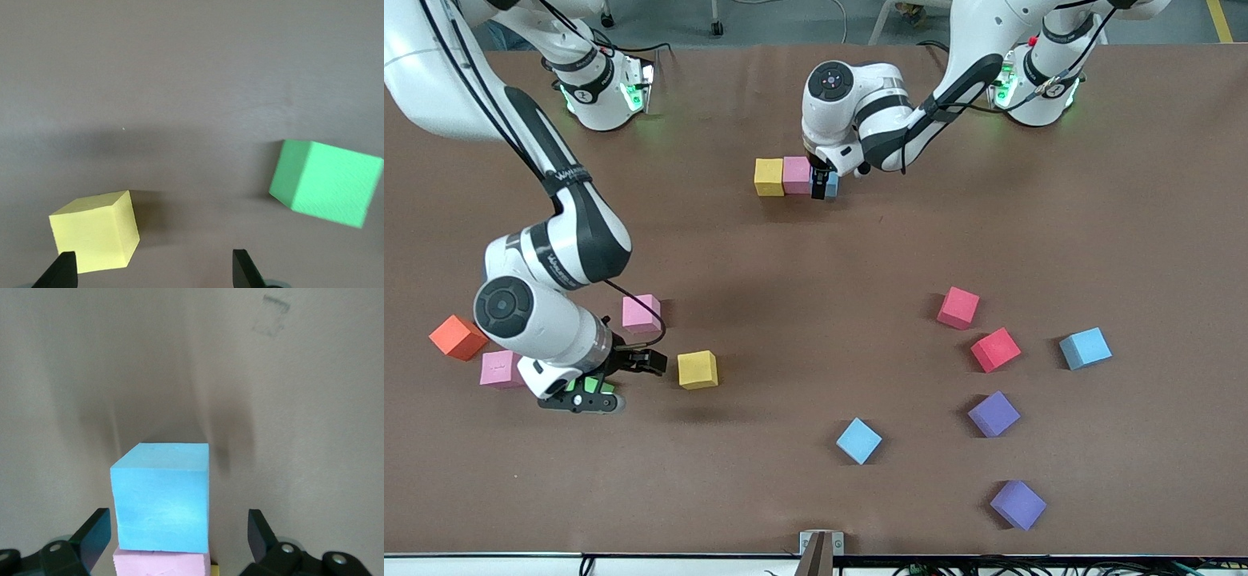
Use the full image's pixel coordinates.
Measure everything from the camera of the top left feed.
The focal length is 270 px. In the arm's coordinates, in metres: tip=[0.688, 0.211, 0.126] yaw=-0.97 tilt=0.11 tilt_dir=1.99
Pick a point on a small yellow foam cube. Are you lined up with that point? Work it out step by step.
Small yellow foam cube: at (95, 231)
Going straight down, the gripper lands at: (173, 202)
Gap right in the picture ≈ -0.066 m
Gap up in the picture ≈ -0.013 m
Picture right, in the arm's axes = (cos(yaw), sin(yaw)) = (cos(-0.97), sin(-0.97)) = (0.565, -0.825)
Picture up, in the arm's axes = (-sin(yaw), cos(yaw)) = (0.825, 0.565)
Move = gap right × picture right + gap up × picture up = -0.066 × (0.565, -0.825) + (-0.013) × (0.825, 0.565) = (-0.048, 0.047) m
New position = tip + move = (0.688, 0.211) + (-0.048, 0.047) = (0.640, 0.258) m
Distance to move = √((-0.048)² + 0.047²) = 0.067 m
Lined up (within 0.02 m)? 0.067 ≥ 0.02, so no
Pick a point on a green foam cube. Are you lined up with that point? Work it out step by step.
Green foam cube: at (324, 181)
Going straight down, the gripper lands at: (173, 202)
Gap right in the picture ≈ 0.132 m
Gap up in the picture ≈ 0.033 m
Picture right, in the arm's axes = (cos(yaw), sin(yaw)) = (cos(-0.97), sin(-0.97)) = (0.565, -0.825)
Picture up, in the arm's axes = (-sin(yaw), cos(yaw)) = (0.825, 0.565)
Move = gap right × picture right + gap up × picture up = 0.132 × (0.565, -0.825) + 0.033 × (0.825, 0.565) = (0.102, -0.090) m
New position = tip + move = (0.688, 0.211) + (0.102, -0.090) = (0.790, 0.121) m
Distance to move = √(0.102² + (-0.090)²) = 0.136 m
Lined up (within 0.02 m)? 0.136 ≥ 0.02, so no
